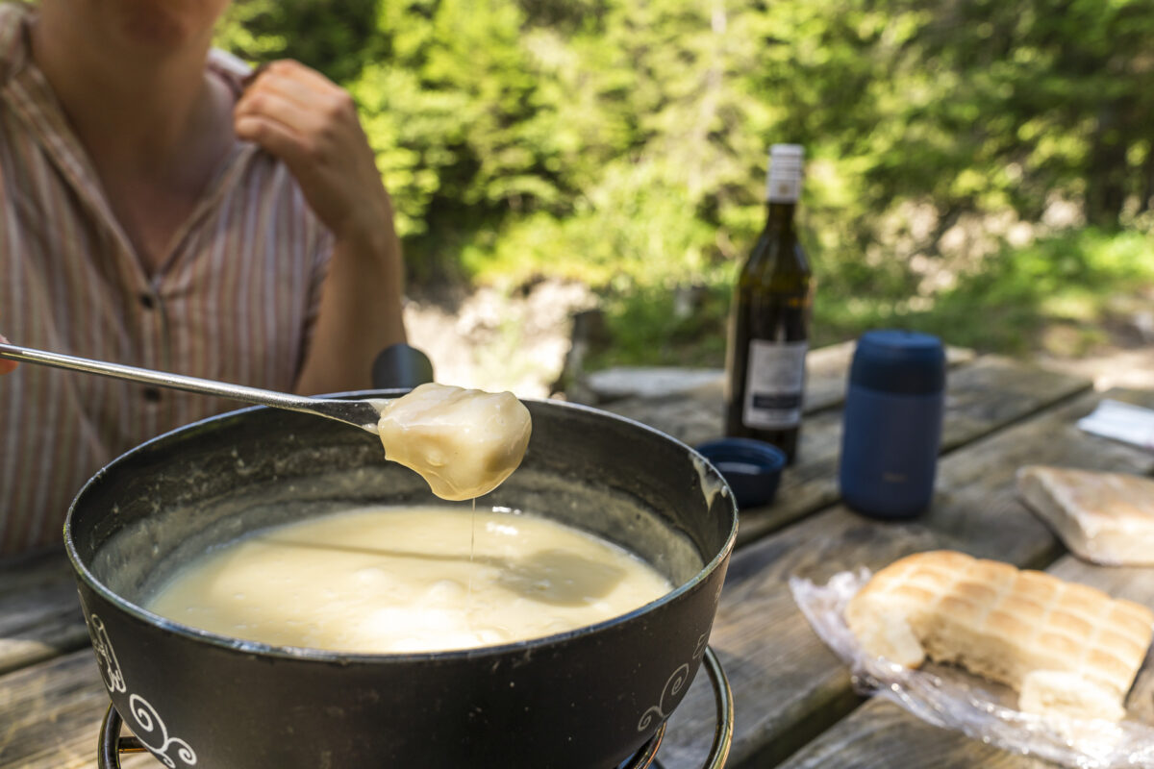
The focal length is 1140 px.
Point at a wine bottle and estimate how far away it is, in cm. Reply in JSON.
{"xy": [772, 319], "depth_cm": 104.8}
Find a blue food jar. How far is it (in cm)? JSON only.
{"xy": [893, 424], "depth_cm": 95.3}
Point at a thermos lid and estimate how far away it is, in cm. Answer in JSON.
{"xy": [899, 362], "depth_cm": 94.7}
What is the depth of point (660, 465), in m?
0.662
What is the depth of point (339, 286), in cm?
107.4
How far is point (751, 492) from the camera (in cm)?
96.5
